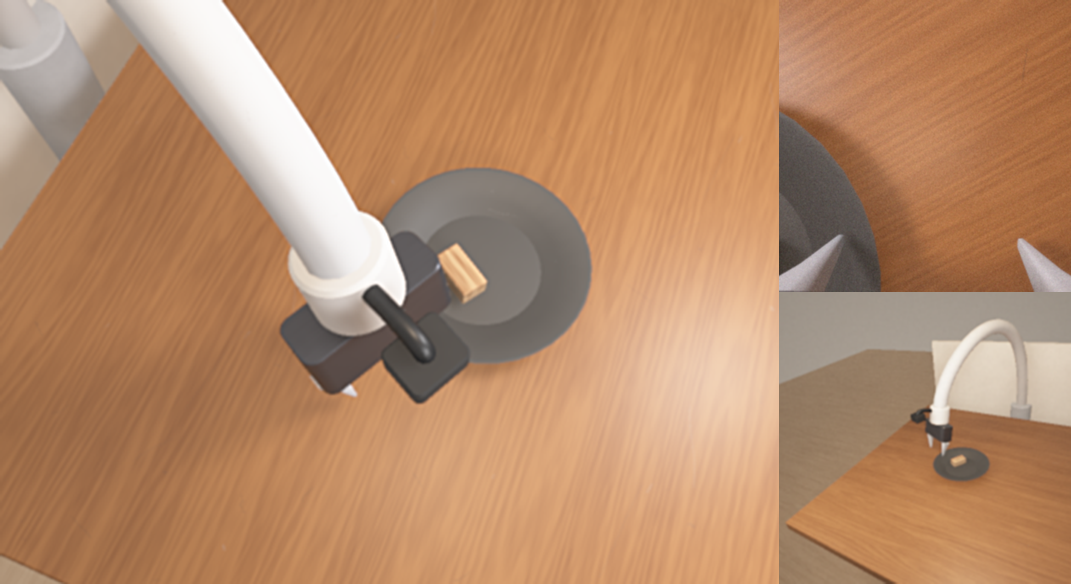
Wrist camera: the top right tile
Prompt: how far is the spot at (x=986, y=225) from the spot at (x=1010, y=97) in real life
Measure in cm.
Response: 6.3 cm

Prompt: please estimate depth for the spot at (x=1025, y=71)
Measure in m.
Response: 0.142 m

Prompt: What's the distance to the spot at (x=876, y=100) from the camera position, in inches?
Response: 5.9 in

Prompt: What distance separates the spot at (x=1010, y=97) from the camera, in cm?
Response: 14.4 cm

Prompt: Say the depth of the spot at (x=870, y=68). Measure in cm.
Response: 15.1 cm

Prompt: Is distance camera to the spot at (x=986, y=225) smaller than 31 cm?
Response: yes

